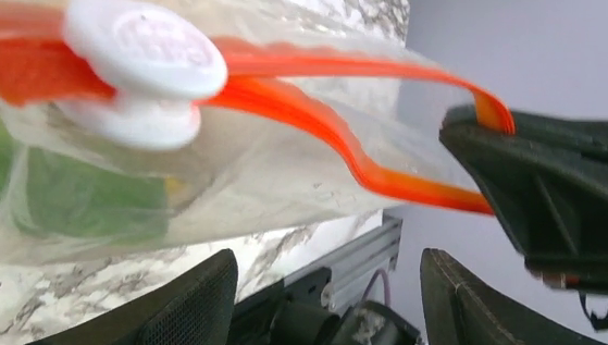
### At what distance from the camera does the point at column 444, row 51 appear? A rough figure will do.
67 cm

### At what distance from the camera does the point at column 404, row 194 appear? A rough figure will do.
17 cm

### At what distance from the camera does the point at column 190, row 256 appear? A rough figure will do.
39 cm

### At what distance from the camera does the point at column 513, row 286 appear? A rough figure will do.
66 cm

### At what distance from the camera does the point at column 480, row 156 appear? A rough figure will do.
17 cm

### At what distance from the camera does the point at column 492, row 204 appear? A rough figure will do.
19 cm

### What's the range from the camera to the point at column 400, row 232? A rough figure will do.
76 cm

